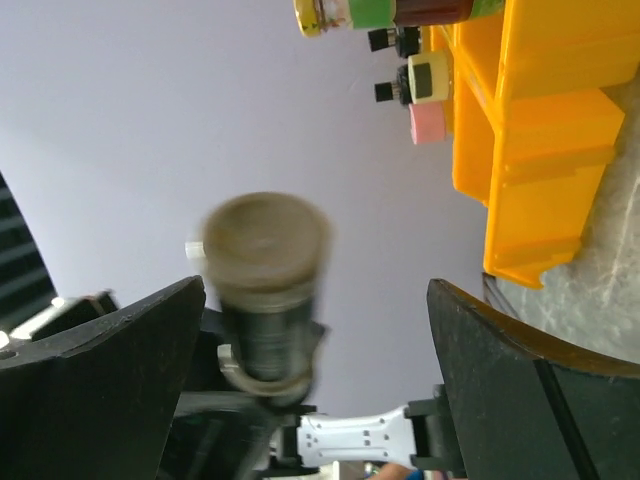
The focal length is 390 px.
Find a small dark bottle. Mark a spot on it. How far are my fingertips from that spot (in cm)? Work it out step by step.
Where the fingertips would meet: pixel (313, 286), depth ≈ 14.9 cm
Small dark bottle: pixel (405, 39), depth ≈ 46.0 cm
Ahead = object depth − fingertip depth = 46.0 − 14.9 = 31.1 cm
Right of the fingertips ≈ 9.7 cm
Down from the fingertips ≈ -25.2 cm
Distance = √(ahead² + right² + down²) = √(31.1² + 9.7² + (-25.2)²) = 41.2 cm
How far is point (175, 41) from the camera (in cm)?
62.0
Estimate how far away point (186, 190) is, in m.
0.689
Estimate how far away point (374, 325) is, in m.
0.733
